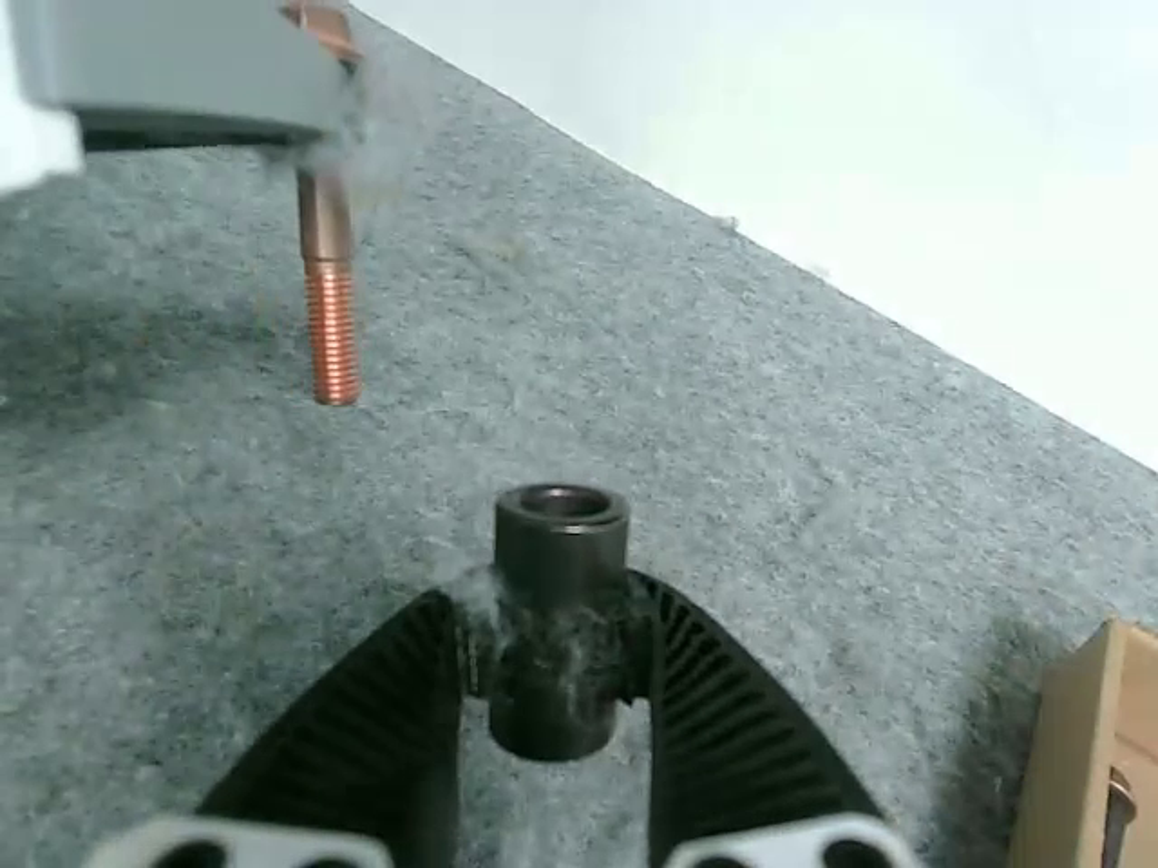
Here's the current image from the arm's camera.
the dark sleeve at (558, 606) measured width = 3 cm
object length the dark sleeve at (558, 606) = 4 cm
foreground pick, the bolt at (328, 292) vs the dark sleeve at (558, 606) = the dark sleeve
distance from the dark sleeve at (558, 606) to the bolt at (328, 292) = 9 cm
